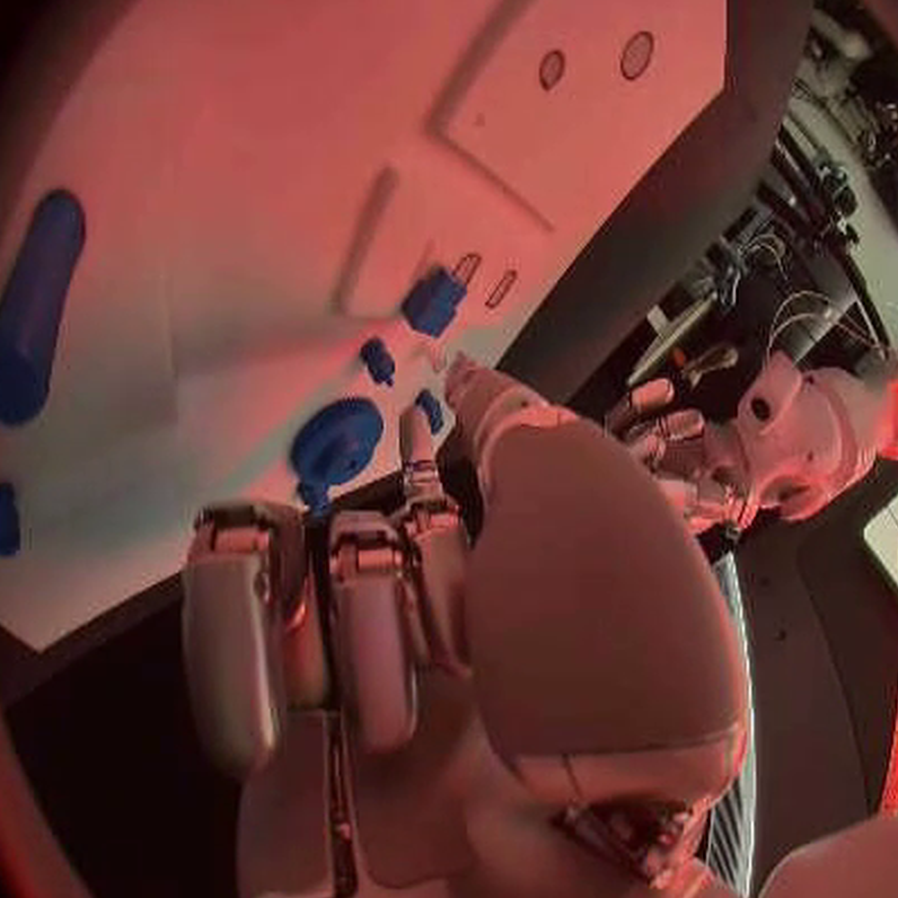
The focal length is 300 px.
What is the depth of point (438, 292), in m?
0.122
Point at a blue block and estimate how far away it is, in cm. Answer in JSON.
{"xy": [432, 303], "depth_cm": 12.2}
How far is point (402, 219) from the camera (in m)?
0.093
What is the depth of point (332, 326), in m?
0.116
